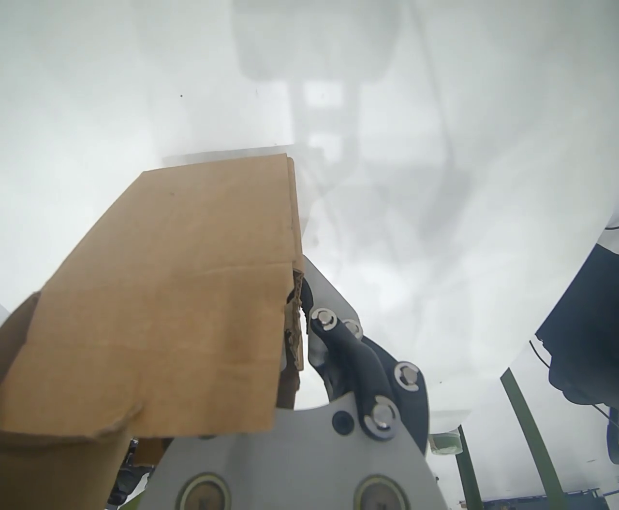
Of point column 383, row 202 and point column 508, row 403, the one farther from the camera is point column 508, row 403.
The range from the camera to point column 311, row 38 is 9.5 cm.
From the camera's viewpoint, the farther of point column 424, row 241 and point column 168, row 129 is point column 424, row 241.
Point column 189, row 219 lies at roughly 8.2 cm from the camera.
